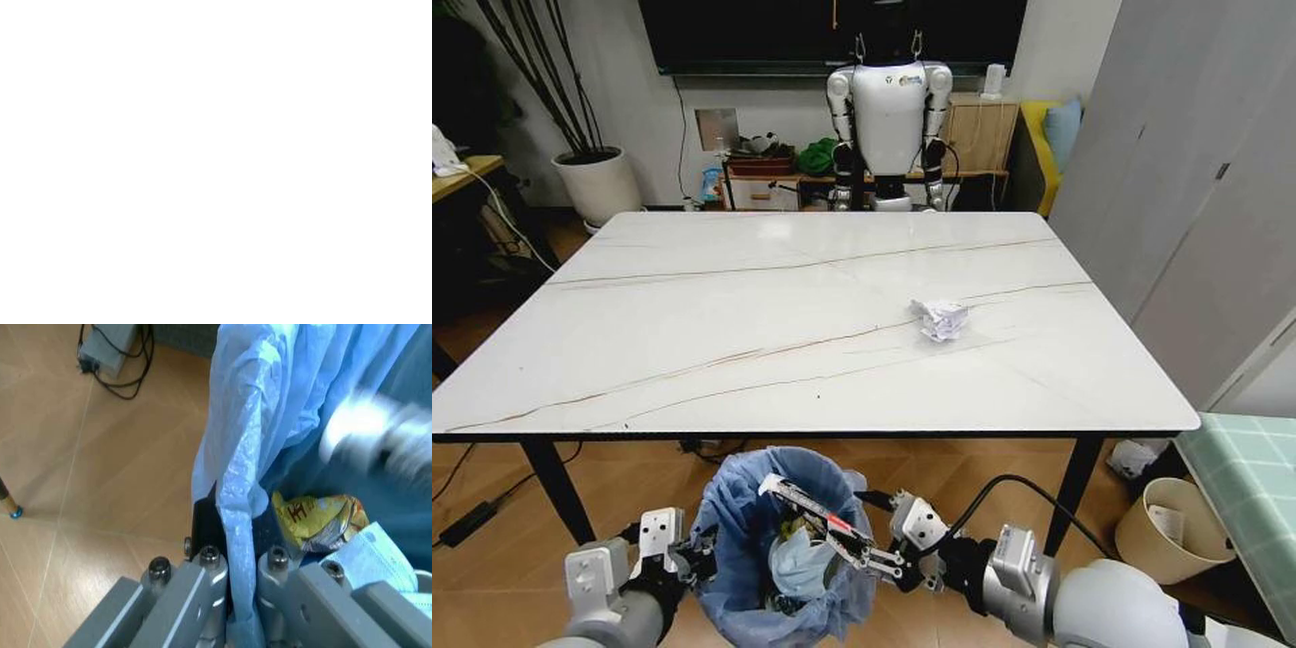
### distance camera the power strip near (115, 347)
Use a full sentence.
The distance from the camera to the power strip near (115, 347) is 93 centimeters.

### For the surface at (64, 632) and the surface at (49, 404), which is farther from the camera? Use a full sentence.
Of the surface at (64, 632) and the surface at (49, 404), the one sitting further away is the surface at (49, 404).

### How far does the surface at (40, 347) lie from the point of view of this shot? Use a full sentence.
From the viewpoint of this photo, the surface at (40, 347) is 91 centimeters away.

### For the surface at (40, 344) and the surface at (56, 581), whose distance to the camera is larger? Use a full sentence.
Between the surface at (56, 581) and the surface at (40, 344), the one that lies farther from the camera is the surface at (40, 344).

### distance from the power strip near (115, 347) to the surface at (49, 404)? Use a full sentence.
Between the power strip near (115, 347) and the surface at (49, 404), the distance is 28 centimeters.

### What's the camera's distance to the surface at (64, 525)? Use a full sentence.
Along the camera's viewing axis, the surface at (64, 525) is 76 centimeters out.

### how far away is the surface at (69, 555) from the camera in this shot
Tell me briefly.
The depth of the surface at (69, 555) is 74 centimeters.

